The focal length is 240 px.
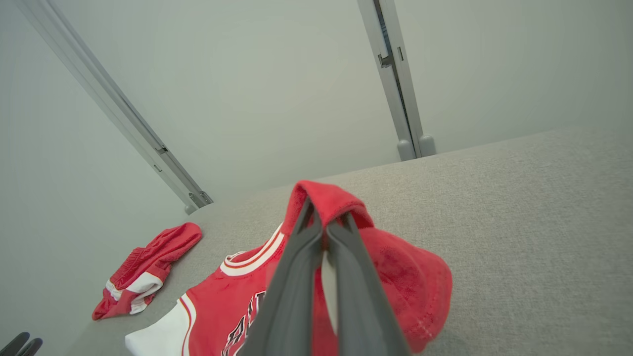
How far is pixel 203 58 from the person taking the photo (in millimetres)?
791

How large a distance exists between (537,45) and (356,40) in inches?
16.64

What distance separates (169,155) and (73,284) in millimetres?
587

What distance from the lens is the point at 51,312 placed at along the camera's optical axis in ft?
2.079

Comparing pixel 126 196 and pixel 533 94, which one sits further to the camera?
pixel 126 196

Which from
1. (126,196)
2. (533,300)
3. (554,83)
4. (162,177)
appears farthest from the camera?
(162,177)

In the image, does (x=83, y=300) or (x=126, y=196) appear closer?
(x=83, y=300)

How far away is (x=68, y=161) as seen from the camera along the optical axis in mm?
746

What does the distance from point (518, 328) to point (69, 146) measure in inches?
44.83

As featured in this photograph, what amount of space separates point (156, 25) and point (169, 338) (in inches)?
35.48

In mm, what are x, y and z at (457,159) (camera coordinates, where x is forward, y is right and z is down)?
(394, 230, -29)

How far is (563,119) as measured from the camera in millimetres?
606

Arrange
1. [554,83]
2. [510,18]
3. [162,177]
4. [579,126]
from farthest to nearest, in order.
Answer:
[162,177] → [554,83] → [510,18] → [579,126]

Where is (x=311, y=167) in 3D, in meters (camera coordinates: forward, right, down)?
(0.932, -0.020, -0.036)

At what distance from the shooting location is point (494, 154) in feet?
1.198

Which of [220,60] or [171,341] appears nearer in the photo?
[171,341]

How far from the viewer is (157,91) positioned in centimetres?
91.7

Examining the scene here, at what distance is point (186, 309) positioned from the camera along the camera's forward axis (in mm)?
338

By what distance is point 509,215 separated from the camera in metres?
0.263

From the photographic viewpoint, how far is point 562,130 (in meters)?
0.354

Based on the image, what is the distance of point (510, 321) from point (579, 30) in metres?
0.687

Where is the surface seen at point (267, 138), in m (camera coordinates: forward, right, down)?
(0.907, -0.182, -0.144)

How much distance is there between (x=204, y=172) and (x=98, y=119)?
424 millimetres
